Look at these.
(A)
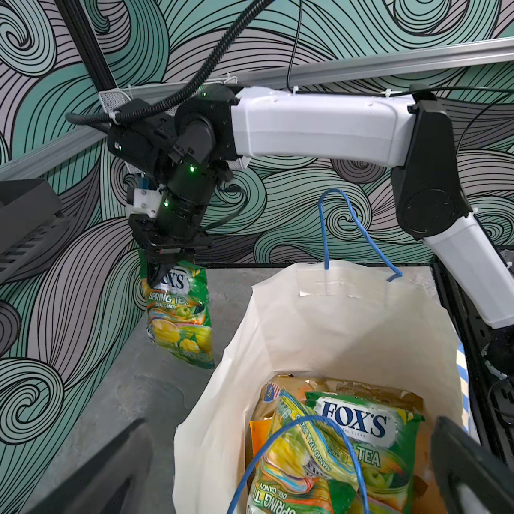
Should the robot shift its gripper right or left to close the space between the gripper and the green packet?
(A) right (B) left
(B) left
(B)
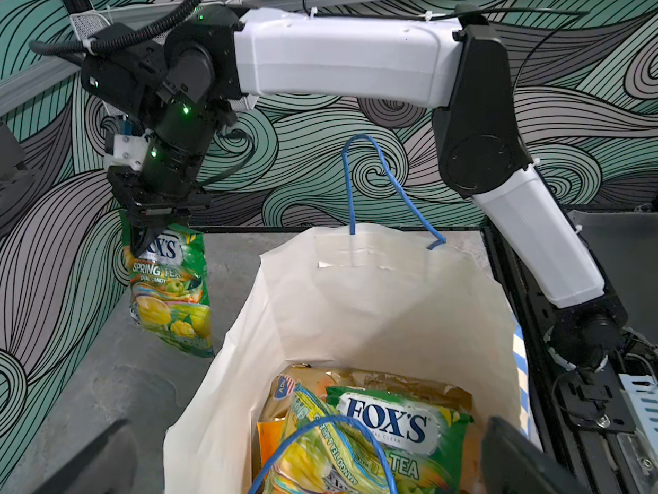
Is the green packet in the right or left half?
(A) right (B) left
(B) left
